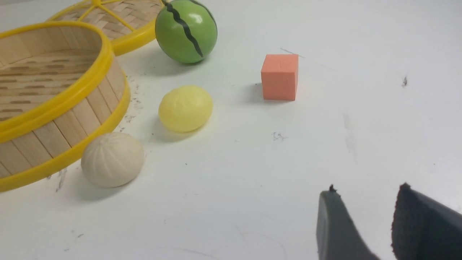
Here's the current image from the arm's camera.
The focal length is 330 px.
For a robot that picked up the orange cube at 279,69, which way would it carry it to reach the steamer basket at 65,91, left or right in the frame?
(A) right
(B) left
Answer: (B) left
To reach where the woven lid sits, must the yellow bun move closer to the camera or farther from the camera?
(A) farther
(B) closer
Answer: (A) farther
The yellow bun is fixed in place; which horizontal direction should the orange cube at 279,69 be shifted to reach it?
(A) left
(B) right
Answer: (A) left
